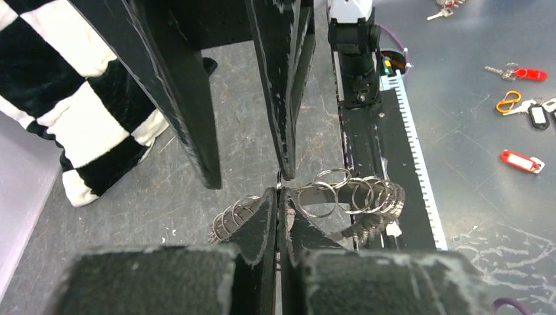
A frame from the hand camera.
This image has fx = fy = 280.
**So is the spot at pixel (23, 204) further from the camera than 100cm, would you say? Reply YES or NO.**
NO.

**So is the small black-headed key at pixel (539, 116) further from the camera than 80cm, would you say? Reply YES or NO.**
NO.

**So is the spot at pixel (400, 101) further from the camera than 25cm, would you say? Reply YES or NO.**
YES.

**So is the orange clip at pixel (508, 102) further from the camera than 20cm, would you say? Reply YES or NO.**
YES.

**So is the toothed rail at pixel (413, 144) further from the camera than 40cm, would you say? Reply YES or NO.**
YES.

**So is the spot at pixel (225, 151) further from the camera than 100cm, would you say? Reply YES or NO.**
NO.

